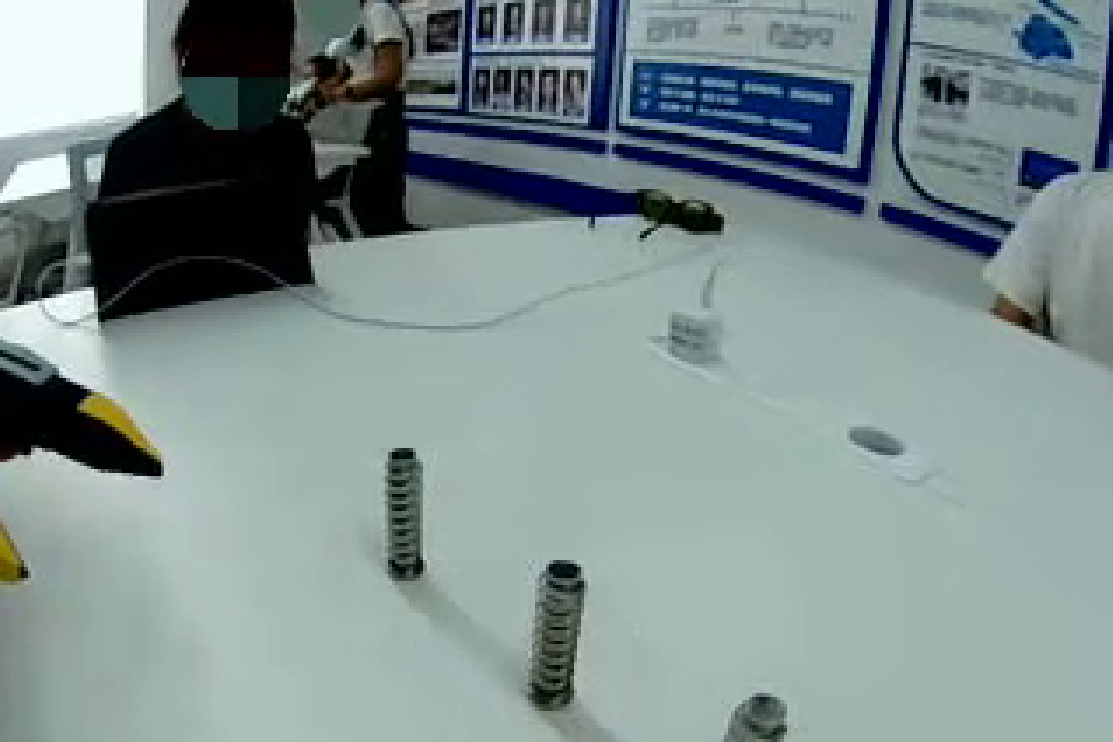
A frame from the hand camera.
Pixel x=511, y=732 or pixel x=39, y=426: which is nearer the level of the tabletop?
pixel x=511, y=732

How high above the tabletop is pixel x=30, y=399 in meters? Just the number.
0.085

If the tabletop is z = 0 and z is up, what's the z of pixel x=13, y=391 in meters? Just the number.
0.089

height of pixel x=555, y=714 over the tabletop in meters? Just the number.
0.000

